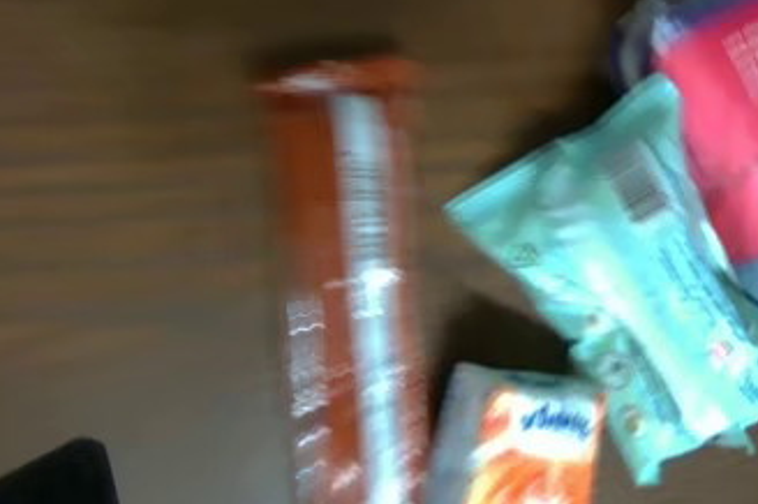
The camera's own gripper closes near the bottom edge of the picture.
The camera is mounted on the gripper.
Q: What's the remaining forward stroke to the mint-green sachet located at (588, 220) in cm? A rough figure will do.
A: 14
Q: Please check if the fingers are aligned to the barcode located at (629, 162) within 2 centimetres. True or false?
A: false
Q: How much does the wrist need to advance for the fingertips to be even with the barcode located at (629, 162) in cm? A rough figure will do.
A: 15
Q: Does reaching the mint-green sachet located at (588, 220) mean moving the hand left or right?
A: right
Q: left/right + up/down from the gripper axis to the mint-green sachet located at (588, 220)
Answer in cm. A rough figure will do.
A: 4 to the right, then 3 down
